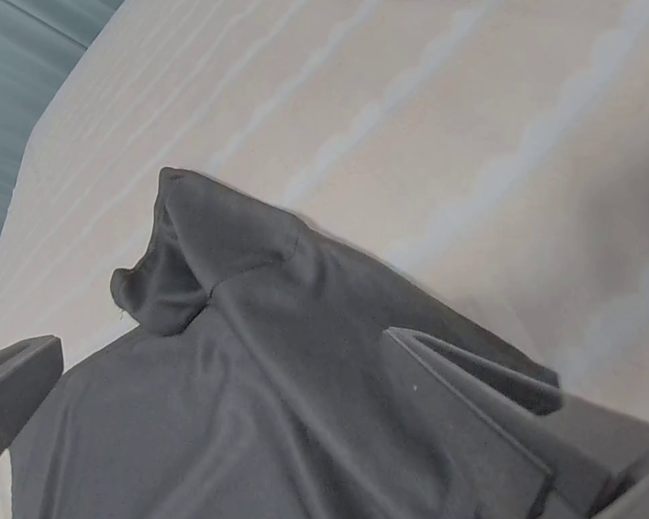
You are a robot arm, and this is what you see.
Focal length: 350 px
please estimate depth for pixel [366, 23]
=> Close to 21.2 centimetres.
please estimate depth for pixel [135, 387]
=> Close to 23.9 centimetres.
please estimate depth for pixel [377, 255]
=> Close to 17.9 centimetres.
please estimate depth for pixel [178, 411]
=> Close to 20.9 centimetres.
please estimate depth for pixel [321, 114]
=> Close to 21.7 centimetres.
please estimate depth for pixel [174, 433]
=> Close to 20.5 centimetres.
